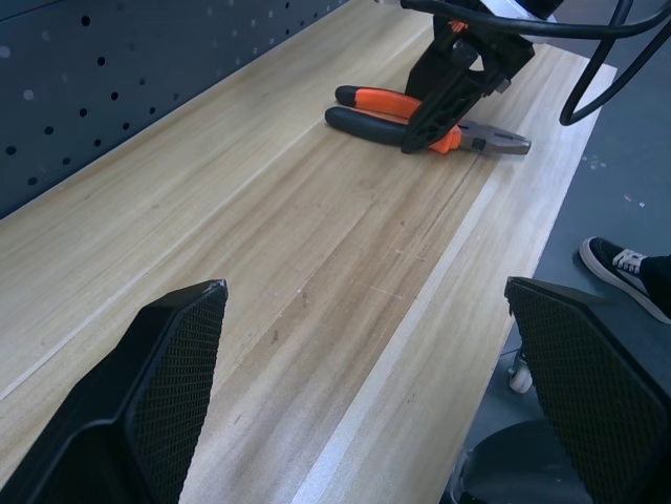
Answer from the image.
I'm trying to tell which is farther from the camera, pixel (301,83) or pixel (214,219).
[a] pixel (214,219)
[b] pixel (301,83)
[b] pixel (301,83)
ok so pixel (299,90) and pixel (473,51), which one is further away from the camera in this shot
[a] pixel (299,90)
[b] pixel (473,51)
[a] pixel (299,90)
Checking: how far is pixel (70,141) from my camera right now?
[a] 27.2 centimetres
[b] 83.5 centimetres
[c] 57.4 centimetres
[d] 39.5 centimetres
[a] 27.2 centimetres
